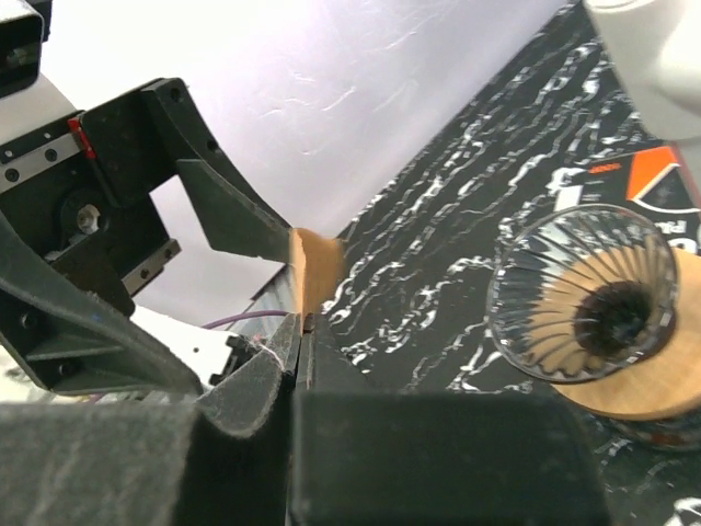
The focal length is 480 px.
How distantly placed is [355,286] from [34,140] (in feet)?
1.69

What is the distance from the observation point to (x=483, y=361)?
490mm

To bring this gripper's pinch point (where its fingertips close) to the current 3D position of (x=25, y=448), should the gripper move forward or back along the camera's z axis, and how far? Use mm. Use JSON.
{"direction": "back", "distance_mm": 119}

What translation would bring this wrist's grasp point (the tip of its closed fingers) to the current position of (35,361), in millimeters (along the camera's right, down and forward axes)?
(-122, 24, 50)

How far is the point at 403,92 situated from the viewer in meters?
0.75

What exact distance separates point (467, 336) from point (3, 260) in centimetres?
43.8

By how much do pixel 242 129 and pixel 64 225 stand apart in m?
0.51

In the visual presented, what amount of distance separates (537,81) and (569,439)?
2.380 ft

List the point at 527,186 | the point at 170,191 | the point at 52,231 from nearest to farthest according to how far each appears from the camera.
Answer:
the point at 52,231
the point at 527,186
the point at 170,191

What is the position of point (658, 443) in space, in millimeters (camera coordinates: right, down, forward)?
(215, 126, 337)

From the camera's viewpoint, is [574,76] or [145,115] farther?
[574,76]

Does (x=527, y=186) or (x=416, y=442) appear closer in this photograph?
(x=416, y=442)

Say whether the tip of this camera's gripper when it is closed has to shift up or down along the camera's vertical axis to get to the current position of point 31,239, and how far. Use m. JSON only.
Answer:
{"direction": "up", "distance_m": 0.030}

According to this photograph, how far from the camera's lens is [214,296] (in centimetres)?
83.3

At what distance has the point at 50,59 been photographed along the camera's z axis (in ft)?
1.89

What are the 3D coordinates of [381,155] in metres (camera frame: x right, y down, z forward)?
(0.051, -0.179, 0.794)

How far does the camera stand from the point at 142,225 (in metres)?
0.26

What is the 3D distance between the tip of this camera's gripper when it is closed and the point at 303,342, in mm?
31

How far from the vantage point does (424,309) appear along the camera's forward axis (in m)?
0.58

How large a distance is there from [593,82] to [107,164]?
580 millimetres

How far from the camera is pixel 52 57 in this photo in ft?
1.89

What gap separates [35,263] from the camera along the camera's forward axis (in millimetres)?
180

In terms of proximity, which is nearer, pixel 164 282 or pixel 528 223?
pixel 528 223

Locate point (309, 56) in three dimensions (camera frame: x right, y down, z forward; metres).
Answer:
(-0.059, -0.295, 0.679)

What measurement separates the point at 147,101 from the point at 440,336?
0.40 m

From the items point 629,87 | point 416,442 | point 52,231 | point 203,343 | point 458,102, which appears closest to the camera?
point 416,442

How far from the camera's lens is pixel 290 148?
2.428 feet
